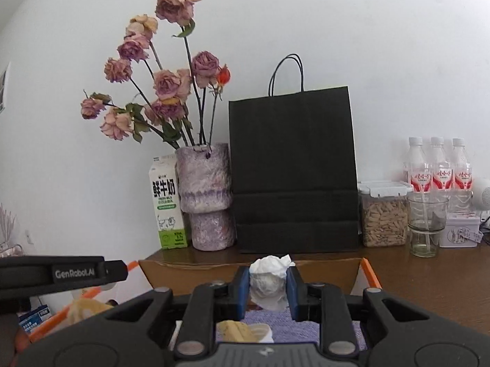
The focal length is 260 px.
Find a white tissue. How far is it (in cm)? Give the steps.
Pixel: (267, 271)
Edge pixels: (272, 255), (272, 310)
Span in the image = 310 - 255 = 55 px
Real span ~ 2.9 cm
Distance from the camera = focal length * real span / span in the image = 260 * 2.9 / 55 = 13.7 cm
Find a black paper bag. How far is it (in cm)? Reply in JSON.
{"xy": [293, 154], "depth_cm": 50.1}
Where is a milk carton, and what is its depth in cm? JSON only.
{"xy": [167, 210], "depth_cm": 60.6}
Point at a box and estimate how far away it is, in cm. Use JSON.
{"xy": [458, 223], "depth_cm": 42.2}
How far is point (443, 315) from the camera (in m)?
0.253
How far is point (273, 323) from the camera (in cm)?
21.3
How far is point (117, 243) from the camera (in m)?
0.801
